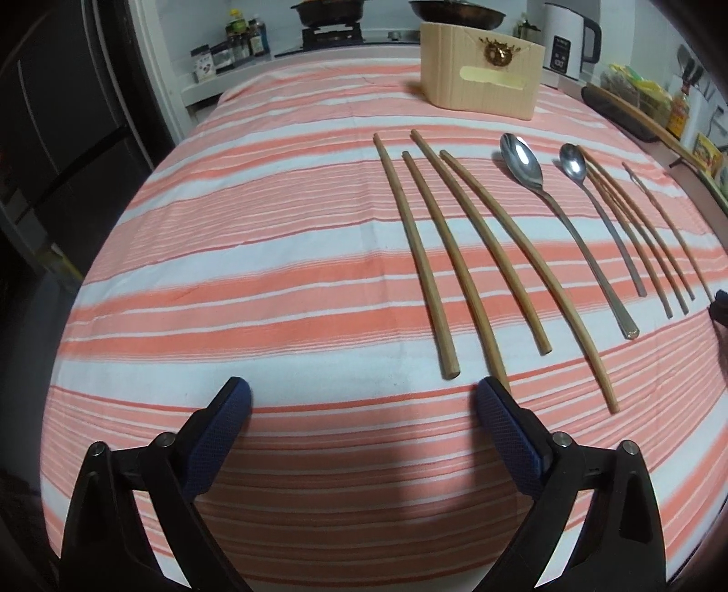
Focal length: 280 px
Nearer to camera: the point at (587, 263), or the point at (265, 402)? the point at (265, 402)
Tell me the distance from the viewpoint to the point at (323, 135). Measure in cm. about 25.4 centimeters
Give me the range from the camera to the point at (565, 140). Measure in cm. about 25.8 centimeters
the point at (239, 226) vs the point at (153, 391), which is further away the point at (239, 226)
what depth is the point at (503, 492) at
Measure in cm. about 8.4 centimeters
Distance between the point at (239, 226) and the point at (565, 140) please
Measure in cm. about 40.6 centimeters
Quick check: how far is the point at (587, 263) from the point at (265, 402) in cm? about 21.0 centimeters
